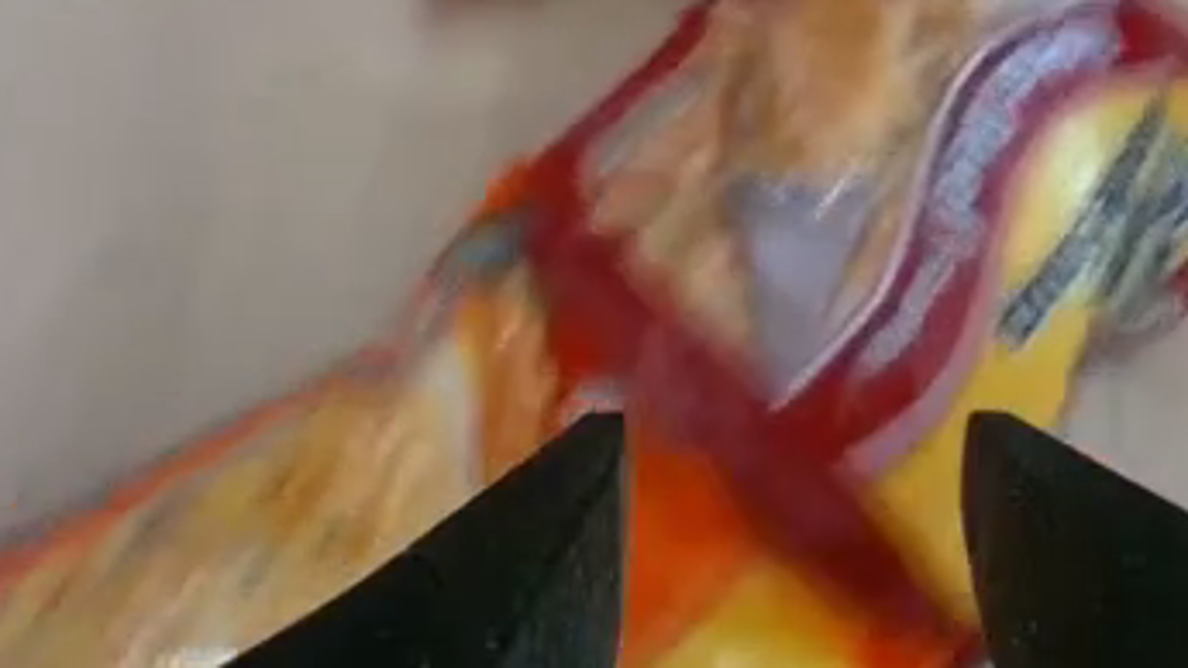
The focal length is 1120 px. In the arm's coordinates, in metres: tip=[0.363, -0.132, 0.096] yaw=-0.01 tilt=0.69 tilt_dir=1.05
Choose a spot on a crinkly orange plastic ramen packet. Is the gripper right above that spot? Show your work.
Crinkly orange plastic ramen packet: pixel (934, 167)
Spot straight below the gripper: (537, 491)
Error right in the picture ≈ 0.051 m
Error up in the picture ≈ 0.051 m
Picture right, in the arm's axes = (cos(yaw), sin(yaw)) = (cos(-0.01), sin(-0.01)) = (1.000, -0.010)
Picture up, in the arm's axes = (-sin(yaw), cos(yaw)) = (0.010, 1.000)
Move = error right × picture right + error up × picture up = 0.051 × (1.000, -0.010) + 0.051 × (0.010, 1.000) = (0.052, 0.050) m
Target = tip + move = (0.363, -0.132) + (0.052, 0.050) = (0.415, -0.082) m
Distance to move = √(0.052² + 0.050²) = 0.072 m
Lined up (within 0.02 m)? 0.072 ≥ 0.02, so no
